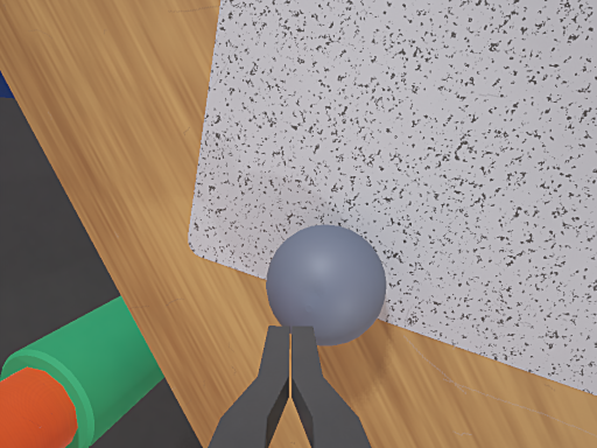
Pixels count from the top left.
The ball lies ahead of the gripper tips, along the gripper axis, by 0.018 m.
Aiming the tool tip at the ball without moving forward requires 0.015 m to the right and 0.011 m up.
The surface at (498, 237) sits 0.186 m from the camera.
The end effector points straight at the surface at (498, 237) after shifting 0.098 m to the right and 0.018 m up.
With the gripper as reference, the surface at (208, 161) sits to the left.
